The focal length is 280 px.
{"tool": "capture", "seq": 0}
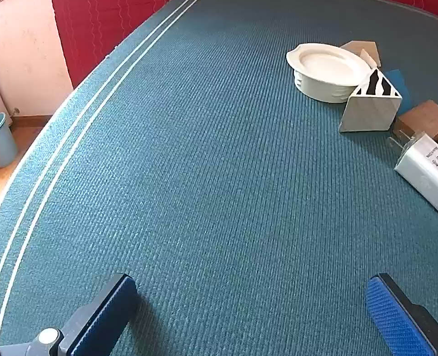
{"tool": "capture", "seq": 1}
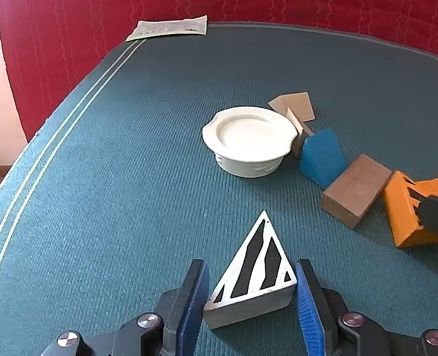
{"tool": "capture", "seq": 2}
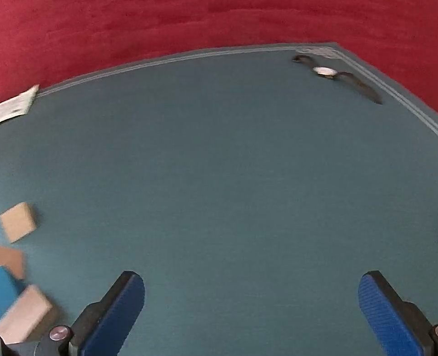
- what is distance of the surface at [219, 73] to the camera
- It's roughly 41.0cm from the lens.
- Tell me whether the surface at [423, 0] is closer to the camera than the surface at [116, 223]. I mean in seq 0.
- no
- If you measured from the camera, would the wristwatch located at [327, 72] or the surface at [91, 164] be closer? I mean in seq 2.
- Closer: the surface at [91, 164]
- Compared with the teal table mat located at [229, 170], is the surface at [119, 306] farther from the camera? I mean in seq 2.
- no
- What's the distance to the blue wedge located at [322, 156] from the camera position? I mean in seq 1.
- That's 18.3cm.
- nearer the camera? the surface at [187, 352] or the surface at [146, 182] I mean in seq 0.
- Closer: the surface at [187, 352]
